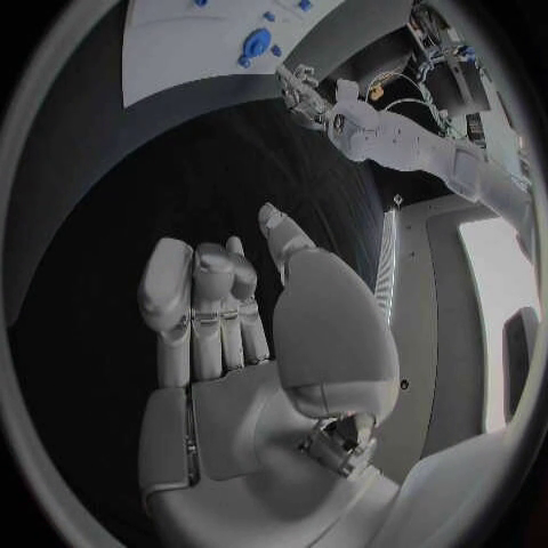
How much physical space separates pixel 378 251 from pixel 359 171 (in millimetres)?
903

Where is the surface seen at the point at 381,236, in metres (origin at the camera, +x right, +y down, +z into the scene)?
(1.760, -0.462, 2.019)

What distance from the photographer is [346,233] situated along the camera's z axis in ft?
4.062

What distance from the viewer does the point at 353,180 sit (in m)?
1.460

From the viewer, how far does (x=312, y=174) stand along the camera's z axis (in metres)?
0.998

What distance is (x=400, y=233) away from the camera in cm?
185.8

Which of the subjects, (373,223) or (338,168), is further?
(373,223)

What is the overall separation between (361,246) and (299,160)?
97.9 centimetres

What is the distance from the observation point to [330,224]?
1092 millimetres

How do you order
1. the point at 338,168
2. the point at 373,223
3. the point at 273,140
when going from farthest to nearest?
the point at 373,223 → the point at 338,168 → the point at 273,140

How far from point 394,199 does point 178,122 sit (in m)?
3.238

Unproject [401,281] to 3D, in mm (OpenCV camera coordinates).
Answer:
(1584, 75, 1457)

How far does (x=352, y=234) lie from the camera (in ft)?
4.289

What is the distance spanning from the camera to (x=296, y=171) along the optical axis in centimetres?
89.2

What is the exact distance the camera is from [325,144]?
117.1cm

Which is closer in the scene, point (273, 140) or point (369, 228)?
point (273, 140)

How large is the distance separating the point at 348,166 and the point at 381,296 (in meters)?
1.245

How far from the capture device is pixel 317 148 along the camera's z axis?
1.078 meters

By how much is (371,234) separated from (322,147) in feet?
3.611

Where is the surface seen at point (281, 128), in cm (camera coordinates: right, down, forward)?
(7.7, -76.0, 83.6)

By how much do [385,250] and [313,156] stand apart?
5.323ft

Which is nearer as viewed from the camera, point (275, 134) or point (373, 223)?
point (275, 134)

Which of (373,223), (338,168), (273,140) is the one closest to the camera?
(273,140)
